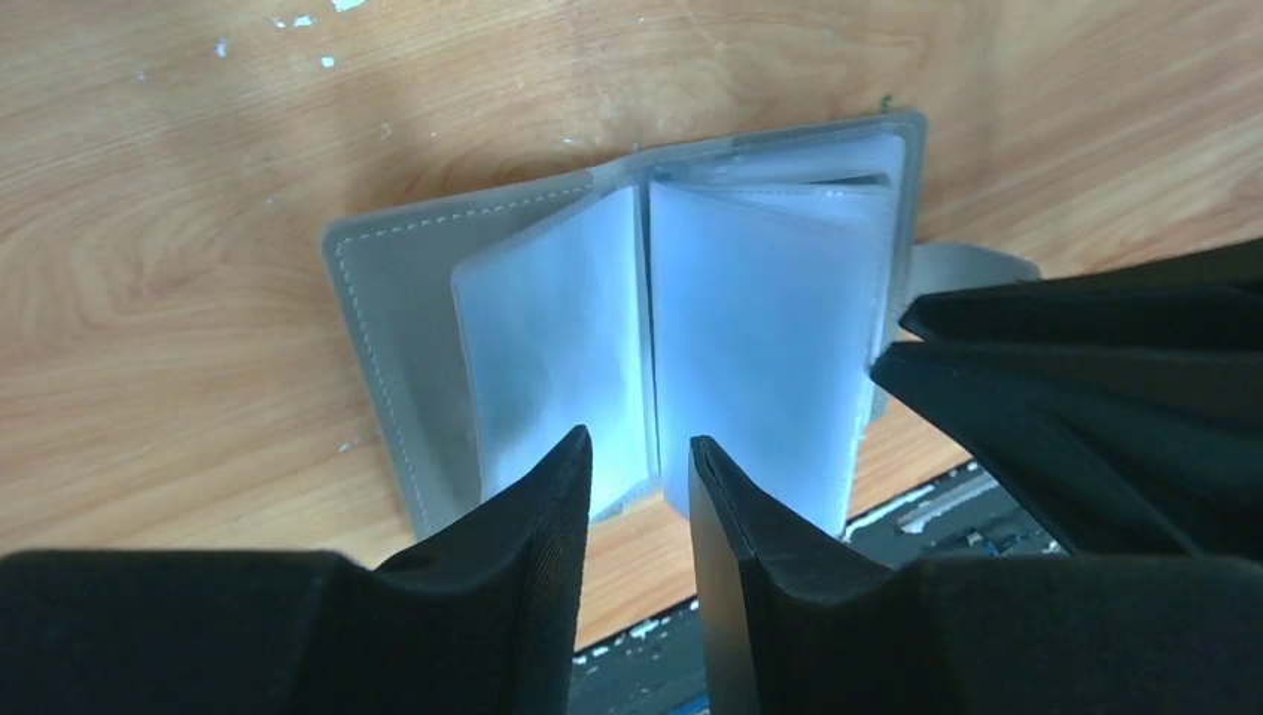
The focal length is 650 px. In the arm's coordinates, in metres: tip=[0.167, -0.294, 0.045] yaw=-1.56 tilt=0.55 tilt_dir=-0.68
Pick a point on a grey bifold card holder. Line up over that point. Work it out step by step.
Grey bifold card holder: pixel (656, 297)
Spot straight below the gripper: (603, 388)
Error right in the picture ~ 0.016 m
Error up in the picture ~ 0.023 m
Picture right, in the arm's axes = (cos(yaw), sin(yaw)) = (cos(-1.56), sin(-1.56)) = (0.011, -1.000)
Picture up, in the arm's axes = (-sin(yaw), cos(yaw)) = (1.000, 0.011)
Move = error right * picture right + error up * picture up = 0.016 * (0.011, -1.000) + 0.023 * (1.000, 0.011) = (0.023, -0.016) m
Target = tip + move = (0.167, -0.294) + (0.023, -0.016) = (0.190, -0.310) m
Distance to move = sqrt(0.023**2 + (-0.016)**2) = 0.028 m
Lined up already (within 0.02 m)? 0.028 >= 0.02, so no
